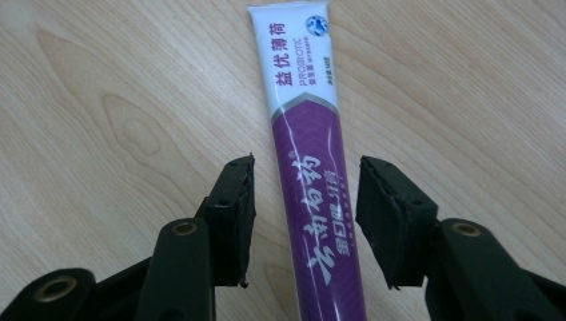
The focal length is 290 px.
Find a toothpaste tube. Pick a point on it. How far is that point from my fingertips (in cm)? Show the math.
Where the fingertips would meet: at (305, 177), depth: about 11.2 cm
Toothpaste tube: at (307, 166), depth: about 13.0 cm
Forward = object depth - fingertip depth = 13.0 - 11.2 = 1.8 cm
Right of the fingertips: about 0.2 cm
Down from the fingertips: about -0.4 cm
Total distance = sqrt(forward^2 + right^2 + down^2) = sqrt(1.8^2 + 0.2^2 + (-0.4)^2) = 1.9 cm
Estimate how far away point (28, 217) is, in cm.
14.5
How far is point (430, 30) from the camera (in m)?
0.17
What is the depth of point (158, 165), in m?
0.15
